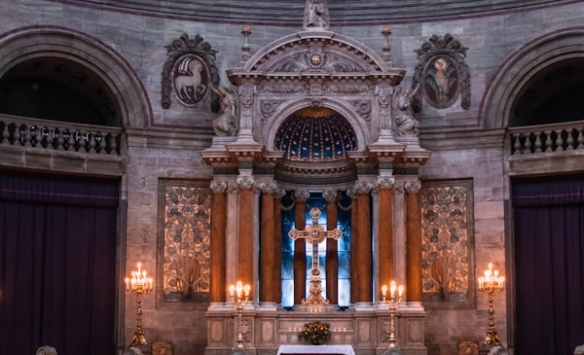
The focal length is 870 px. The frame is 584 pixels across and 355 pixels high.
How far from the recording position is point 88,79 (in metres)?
24.4

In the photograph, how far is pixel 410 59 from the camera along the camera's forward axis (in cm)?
2450

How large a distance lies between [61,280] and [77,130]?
400cm

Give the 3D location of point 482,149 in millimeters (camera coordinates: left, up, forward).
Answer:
(-5149, 763, 23507)

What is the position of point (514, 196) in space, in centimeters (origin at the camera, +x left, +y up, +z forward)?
(-608, -53, 2364)

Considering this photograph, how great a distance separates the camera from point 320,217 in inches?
955

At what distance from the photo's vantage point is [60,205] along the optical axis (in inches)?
925

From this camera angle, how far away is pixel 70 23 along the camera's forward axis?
2339cm

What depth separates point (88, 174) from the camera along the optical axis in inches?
913

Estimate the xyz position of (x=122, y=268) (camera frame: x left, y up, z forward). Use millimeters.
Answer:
(4498, -2429, 23144)

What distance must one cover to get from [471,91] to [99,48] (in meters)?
10.1

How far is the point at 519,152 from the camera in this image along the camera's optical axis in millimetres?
23504

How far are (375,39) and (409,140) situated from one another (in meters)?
3.62

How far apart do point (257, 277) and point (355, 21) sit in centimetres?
790

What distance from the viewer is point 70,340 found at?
22.9 m

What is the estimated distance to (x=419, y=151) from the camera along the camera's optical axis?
22634 mm

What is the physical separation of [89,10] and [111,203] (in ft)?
17.0

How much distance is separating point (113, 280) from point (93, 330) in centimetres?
141
